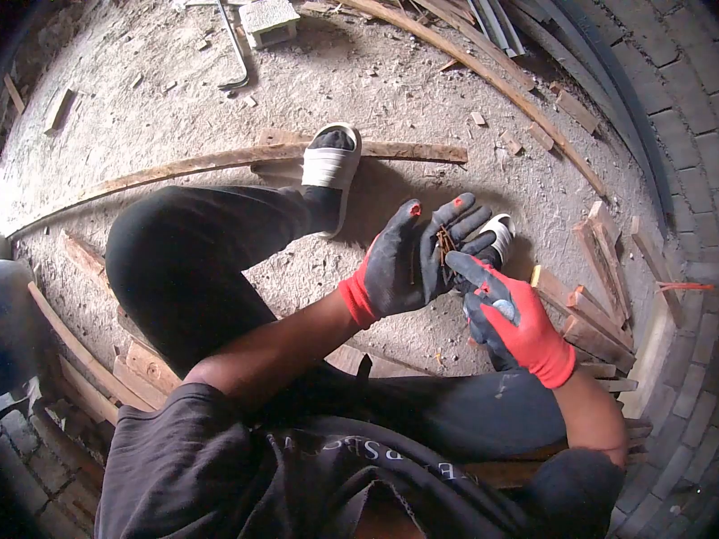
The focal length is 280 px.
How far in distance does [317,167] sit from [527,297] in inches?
19.12

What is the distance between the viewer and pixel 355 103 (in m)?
0.694

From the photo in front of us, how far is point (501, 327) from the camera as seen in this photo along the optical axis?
22.5 cm

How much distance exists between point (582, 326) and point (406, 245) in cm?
87.3

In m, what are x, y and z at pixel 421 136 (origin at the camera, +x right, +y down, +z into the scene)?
(0.176, -0.382, 0.715)

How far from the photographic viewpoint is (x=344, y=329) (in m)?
0.319

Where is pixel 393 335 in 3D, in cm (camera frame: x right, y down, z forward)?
(9.3, 18.1, 73.6)

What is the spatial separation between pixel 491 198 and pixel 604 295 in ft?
2.217

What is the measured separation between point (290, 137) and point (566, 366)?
71.9 centimetres

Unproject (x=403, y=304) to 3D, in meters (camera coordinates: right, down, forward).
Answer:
(0.051, 0.041, 0.321)

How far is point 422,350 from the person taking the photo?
2.432ft

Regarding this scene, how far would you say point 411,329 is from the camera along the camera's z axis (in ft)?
2.405

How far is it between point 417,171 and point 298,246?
0.376 meters

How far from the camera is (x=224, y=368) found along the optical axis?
26.8 cm

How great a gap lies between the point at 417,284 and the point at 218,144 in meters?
0.690

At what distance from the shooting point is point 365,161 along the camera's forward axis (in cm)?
70.1

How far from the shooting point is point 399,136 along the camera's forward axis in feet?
2.318

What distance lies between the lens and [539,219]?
2.539 feet
